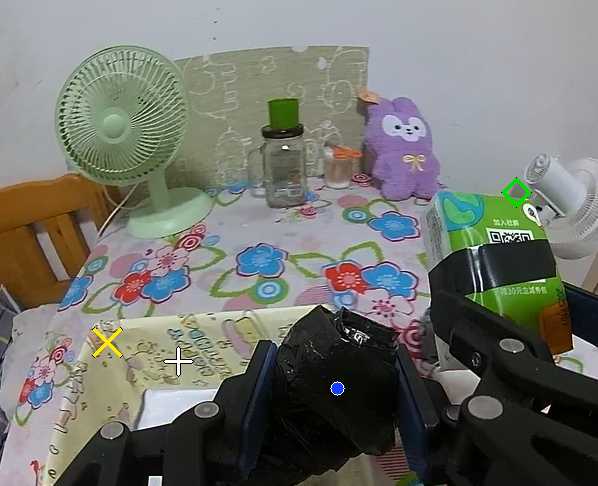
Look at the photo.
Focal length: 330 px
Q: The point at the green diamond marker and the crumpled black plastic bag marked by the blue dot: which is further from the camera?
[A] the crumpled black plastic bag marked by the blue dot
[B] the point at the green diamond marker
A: B
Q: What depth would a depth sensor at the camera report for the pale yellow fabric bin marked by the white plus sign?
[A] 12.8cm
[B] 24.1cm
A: B
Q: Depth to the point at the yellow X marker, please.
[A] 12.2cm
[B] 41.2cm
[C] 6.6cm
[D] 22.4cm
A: D
